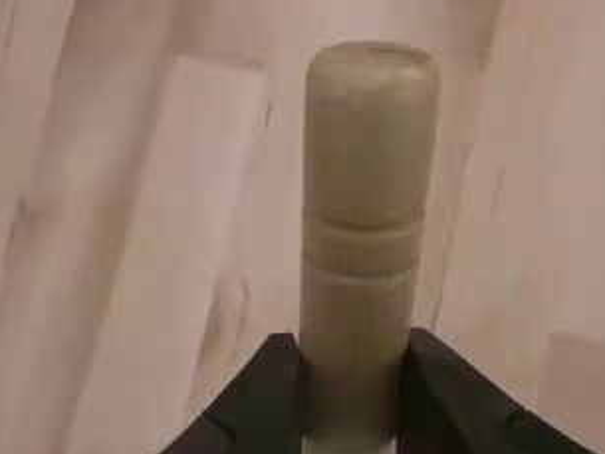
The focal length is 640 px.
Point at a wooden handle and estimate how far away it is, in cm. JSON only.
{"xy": [369, 78], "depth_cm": 7.4}
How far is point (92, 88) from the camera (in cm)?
28.4
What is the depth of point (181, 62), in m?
0.284
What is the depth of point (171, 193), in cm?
27.5
